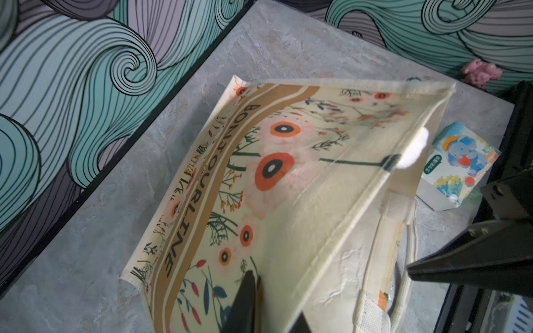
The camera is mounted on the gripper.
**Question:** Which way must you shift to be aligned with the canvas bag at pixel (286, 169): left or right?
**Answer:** right

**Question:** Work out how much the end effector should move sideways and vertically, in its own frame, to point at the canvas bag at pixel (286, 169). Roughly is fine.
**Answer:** 16mm right, 28mm up

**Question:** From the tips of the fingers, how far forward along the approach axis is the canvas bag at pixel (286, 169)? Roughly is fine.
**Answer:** ~58mm

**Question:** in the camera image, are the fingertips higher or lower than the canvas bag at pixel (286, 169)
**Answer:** lower

